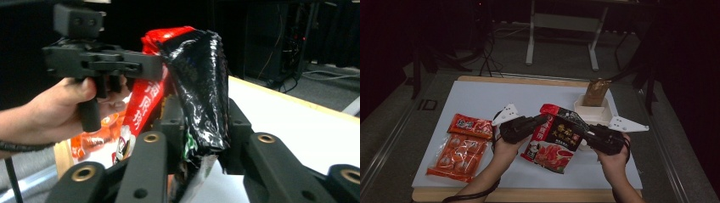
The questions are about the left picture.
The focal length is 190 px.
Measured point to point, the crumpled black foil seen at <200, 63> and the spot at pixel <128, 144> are 0.143 meters apart.
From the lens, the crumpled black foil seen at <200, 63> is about 0.094 meters away.
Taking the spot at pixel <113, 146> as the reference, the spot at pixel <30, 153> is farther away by 0.965 meters.
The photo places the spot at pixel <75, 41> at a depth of 0.208 meters.
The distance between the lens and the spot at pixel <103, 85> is 0.200 meters.
